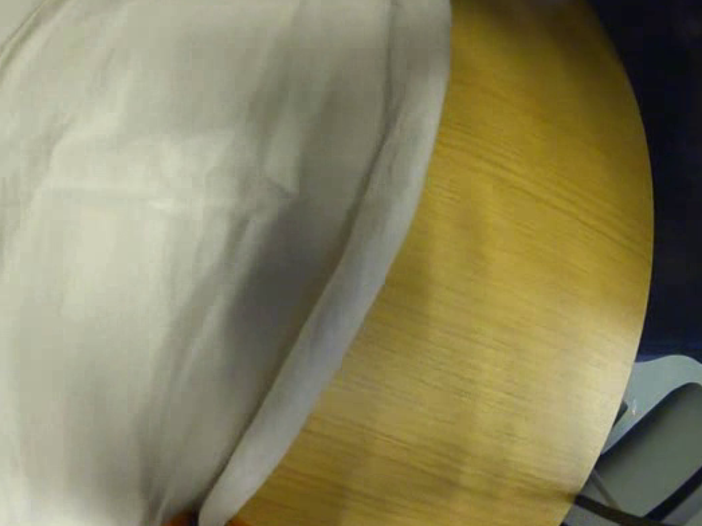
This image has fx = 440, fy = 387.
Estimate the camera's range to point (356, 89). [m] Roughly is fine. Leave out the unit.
0.16
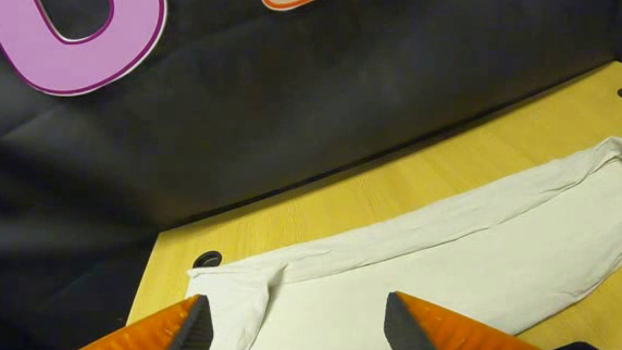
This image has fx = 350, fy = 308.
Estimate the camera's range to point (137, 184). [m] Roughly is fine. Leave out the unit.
0.52
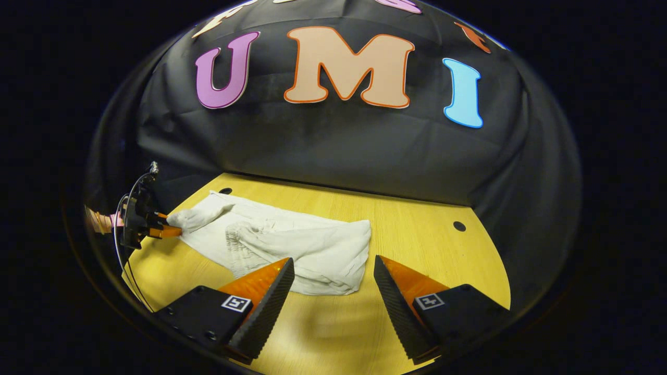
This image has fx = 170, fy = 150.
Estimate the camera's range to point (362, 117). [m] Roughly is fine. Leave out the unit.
0.39
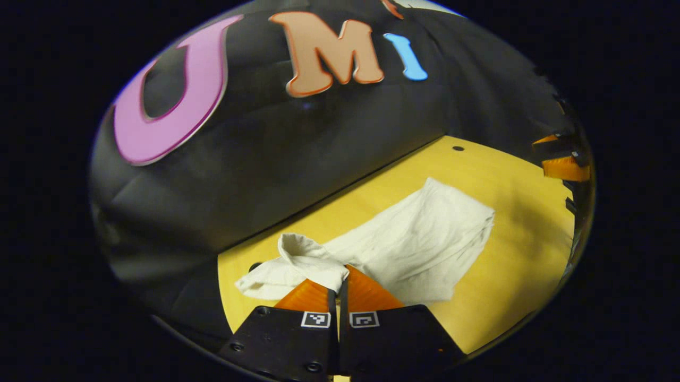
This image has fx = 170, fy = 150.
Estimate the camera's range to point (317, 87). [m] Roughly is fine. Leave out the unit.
0.31
